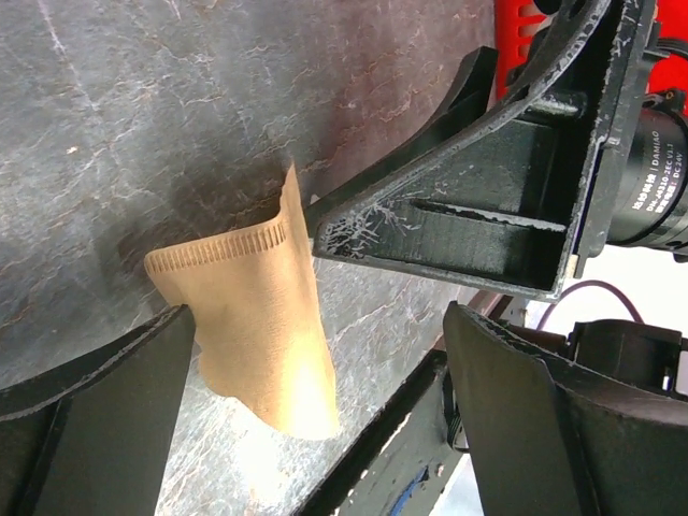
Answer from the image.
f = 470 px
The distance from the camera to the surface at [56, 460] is 69 mm.
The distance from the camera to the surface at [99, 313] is 141 mm.
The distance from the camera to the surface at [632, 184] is 176 mm.
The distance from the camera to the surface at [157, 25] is 146 mm.
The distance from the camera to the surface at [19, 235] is 120 mm.
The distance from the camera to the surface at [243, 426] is 200 mm.
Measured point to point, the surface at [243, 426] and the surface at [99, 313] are 87 mm apart.
